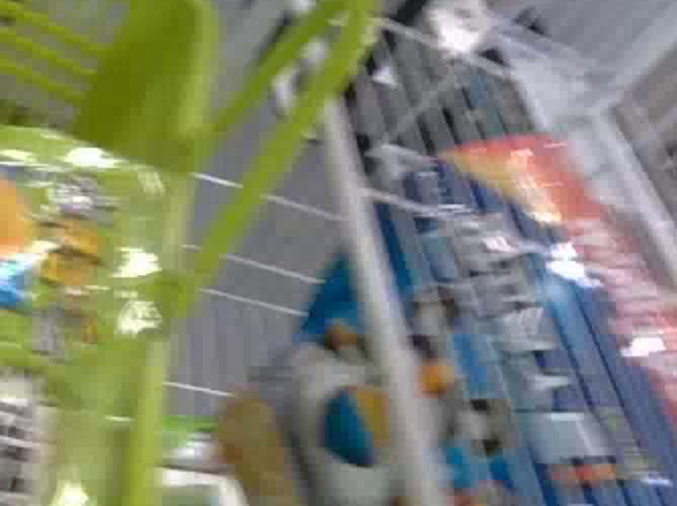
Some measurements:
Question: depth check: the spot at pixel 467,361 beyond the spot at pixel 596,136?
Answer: No.

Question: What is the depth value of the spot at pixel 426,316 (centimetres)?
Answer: Looks like 48.9cm.

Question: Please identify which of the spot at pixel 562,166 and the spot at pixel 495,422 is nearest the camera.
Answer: The spot at pixel 495,422 is the nearer one.

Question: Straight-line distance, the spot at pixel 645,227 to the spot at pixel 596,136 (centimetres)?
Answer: Straight line: 8.5cm.

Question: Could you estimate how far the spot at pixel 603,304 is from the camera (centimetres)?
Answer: 47.7cm or so.

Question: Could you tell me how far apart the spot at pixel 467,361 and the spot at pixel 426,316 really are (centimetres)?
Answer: It comes to 4.0cm.

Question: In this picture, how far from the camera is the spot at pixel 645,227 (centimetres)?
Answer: Roughly 53.2cm from the viewpoint.

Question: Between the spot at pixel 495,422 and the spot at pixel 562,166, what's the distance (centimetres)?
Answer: They're about 19.4cm apart.

